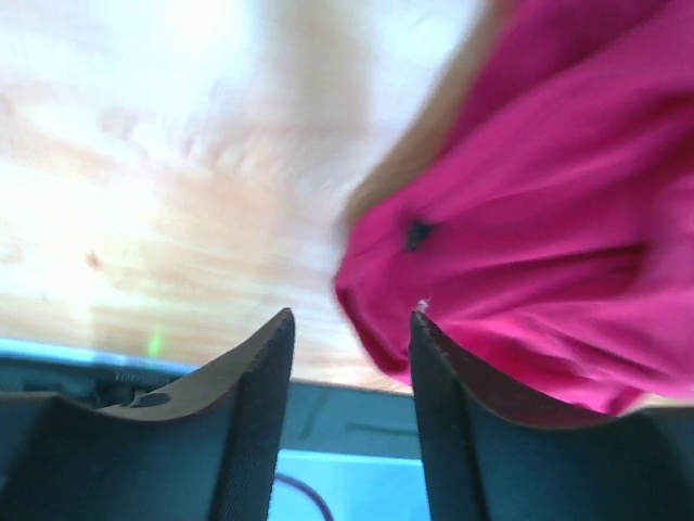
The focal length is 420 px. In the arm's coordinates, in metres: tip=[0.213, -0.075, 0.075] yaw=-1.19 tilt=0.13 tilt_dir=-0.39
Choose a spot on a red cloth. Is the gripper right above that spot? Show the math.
Red cloth: at (553, 265)
Spot straight below the gripper: (340, 208)
Error right in the image ≈ 0.079 m
Error up in the image ≈ 0.005 m (measured in the arm's xy plane; from this camera angle, the point appears below the landing spot)
Image right, in the arm's axes = (cos(yaw), sin(yaw)) = (cos(-1.19), sin(-1.19)) = (0.372, -0.928)
Image up, in the arm's axes = (-sin(yaw), cos(yaw)) = (0.928, 0.372)
Move = error right * image right + error up * image up = 0.079 * (0.372, -0.928) + 0.005 * (0.928, 0.372) = (0.034, -0.071) m
Target = tip + move = (0.213, -0.075) + (0.034, -0.071) = (0.247, -0.146) m
Length of the move = sqrt(0.034^2 + (-0.071)^2) = 0.079 m
Lined up (within 0.02 m)? 0.079 >= 0.02, so no
